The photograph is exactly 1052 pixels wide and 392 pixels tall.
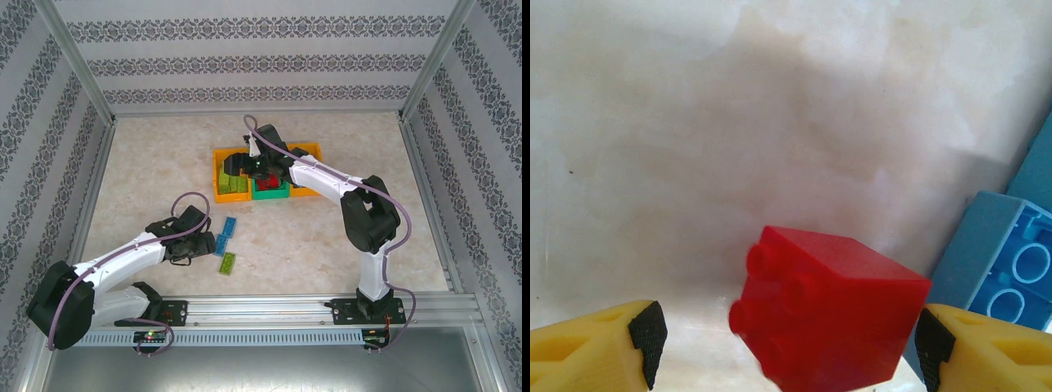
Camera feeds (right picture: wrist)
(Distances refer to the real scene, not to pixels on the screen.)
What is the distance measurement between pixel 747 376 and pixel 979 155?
0.376 ft

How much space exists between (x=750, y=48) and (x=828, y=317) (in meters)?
0.079

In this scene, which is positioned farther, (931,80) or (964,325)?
(931,80)

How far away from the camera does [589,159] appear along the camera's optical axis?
0.320ft

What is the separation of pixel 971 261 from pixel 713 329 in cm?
8.8

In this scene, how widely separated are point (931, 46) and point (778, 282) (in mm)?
89

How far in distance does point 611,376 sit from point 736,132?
0.070 metres

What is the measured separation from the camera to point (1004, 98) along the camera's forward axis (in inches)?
4.52

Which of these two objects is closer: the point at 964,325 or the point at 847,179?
the point at 964,325

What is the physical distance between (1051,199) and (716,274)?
107mm

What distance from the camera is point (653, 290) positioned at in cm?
10.7

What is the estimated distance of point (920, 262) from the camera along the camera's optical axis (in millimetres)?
121

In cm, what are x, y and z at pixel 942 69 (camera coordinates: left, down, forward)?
(-5.0, -4.2, 11.0)

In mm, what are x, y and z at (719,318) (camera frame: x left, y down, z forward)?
(25, 42, 113)

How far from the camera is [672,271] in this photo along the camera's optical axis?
0.352ft

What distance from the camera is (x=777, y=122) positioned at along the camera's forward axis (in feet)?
0.342

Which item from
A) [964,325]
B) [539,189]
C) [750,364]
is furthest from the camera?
[750,364]

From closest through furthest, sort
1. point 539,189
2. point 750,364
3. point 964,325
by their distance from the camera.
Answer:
1. point 964,325
2. point 539,189
3. point 750,364

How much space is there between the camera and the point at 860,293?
0.076 meters

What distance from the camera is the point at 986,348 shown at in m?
0.066

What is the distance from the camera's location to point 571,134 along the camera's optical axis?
0.314 ft

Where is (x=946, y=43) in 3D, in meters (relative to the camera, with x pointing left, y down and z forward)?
(-0.051, -0.050, 0.108)
